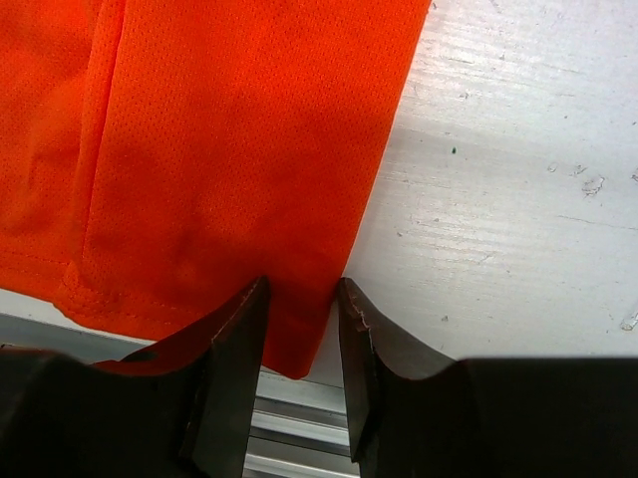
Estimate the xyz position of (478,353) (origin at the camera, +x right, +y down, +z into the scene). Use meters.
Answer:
(0.063, 0.043, 0.153)

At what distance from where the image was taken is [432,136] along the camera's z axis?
0.428 feet

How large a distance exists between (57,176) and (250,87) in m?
0.079

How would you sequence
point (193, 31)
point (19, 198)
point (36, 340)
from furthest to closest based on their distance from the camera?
point (36, 340)
point (19, 198)
point (193, 31)

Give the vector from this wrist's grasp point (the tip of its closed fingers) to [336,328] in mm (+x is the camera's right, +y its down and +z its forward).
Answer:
(13, 17, 8)

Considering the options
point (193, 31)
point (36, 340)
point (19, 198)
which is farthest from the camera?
point (36, 340)

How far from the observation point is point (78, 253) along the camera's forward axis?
14.2 cm

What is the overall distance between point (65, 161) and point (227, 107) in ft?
0.210

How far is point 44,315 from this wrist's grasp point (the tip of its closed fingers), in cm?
11.6

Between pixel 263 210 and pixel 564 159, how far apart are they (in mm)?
103

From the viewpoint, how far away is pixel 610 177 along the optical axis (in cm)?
12.9

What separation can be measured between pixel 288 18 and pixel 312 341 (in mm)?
113

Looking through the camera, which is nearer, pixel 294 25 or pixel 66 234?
pixel 294 25

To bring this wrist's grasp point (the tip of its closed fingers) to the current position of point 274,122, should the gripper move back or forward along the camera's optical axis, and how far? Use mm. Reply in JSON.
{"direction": "back", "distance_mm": 22}

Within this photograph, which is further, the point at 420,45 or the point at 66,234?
the point at 66,234

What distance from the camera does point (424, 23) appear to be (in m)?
0.119

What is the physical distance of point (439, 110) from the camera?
0.128 m

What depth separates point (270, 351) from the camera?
0.512 ft

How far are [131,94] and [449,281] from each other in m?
0.125

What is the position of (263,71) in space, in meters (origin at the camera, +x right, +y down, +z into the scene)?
(-0.018, -0.055, 0.123)

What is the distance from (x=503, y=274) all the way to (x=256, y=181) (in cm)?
9.5

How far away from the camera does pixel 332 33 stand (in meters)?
0.119

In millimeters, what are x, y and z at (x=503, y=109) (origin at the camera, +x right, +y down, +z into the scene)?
(60, -44, 126)

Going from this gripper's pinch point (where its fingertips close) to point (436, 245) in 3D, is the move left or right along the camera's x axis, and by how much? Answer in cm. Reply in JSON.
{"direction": "right", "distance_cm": 4.9}

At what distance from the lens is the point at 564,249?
0.450ft

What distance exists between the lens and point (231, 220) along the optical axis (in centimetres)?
13.7

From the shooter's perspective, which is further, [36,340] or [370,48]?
[36,340]
